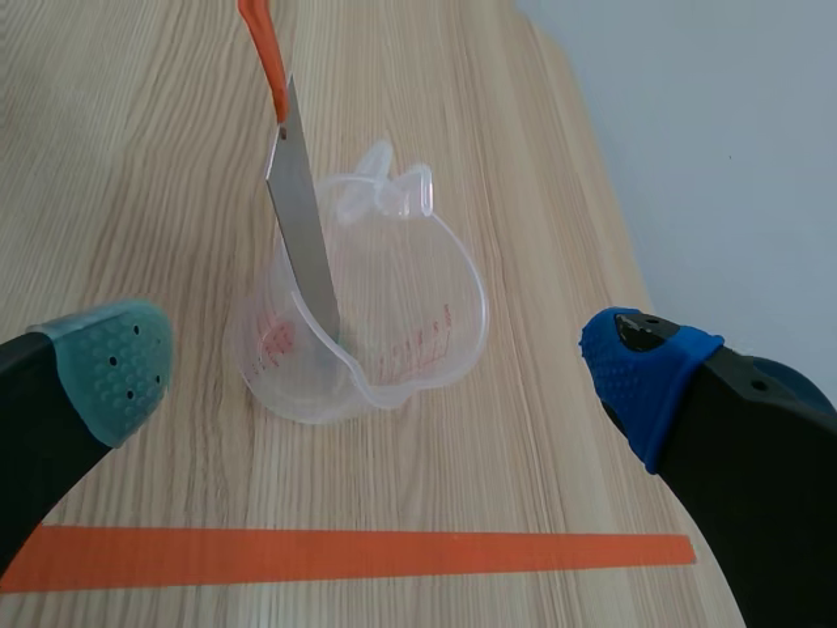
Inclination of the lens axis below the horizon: 45 degrees
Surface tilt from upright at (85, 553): 90 degrees
